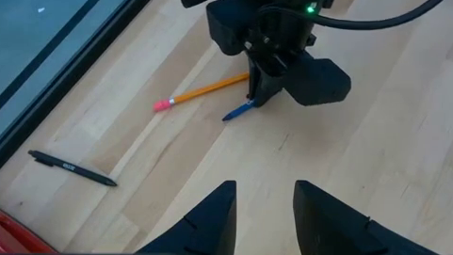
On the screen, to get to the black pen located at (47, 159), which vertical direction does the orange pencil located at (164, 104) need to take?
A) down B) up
A

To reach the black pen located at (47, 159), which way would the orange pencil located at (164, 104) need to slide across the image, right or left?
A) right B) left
B

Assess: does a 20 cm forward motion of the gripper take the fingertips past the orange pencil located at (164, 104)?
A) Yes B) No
B

